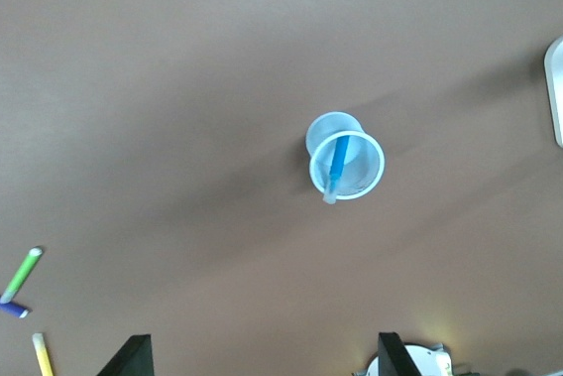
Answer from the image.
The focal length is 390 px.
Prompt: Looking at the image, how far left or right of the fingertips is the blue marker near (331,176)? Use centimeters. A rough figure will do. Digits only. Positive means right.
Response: 6

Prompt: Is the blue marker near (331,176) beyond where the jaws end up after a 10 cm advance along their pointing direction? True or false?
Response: true

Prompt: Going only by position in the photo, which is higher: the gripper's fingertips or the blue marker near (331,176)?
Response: the blue marker near (331,176)

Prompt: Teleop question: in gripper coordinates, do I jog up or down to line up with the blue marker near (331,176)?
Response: up

